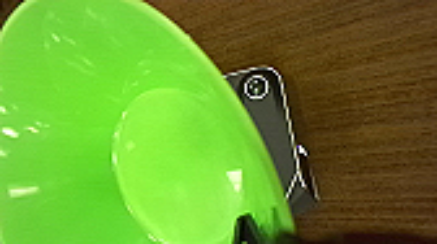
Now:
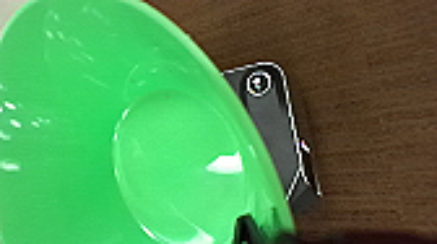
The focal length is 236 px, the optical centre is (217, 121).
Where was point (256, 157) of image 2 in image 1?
moved
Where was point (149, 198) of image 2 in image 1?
out of view
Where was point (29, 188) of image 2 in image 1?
out of view
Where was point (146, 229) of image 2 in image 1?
out of view
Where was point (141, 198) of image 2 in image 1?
out of view
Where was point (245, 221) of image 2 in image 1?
on the gripper
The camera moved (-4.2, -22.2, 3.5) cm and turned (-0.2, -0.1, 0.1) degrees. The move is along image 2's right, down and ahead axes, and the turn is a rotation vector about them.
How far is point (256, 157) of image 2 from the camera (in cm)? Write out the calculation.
Same point in image 1: it moved, so can't triangulate
Estimated depth ≈ 10.4 cm
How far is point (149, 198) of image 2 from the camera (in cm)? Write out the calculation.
Same point in image 1: out of view, so can't triangulate
Estimated depth ≈ 18.1 cm
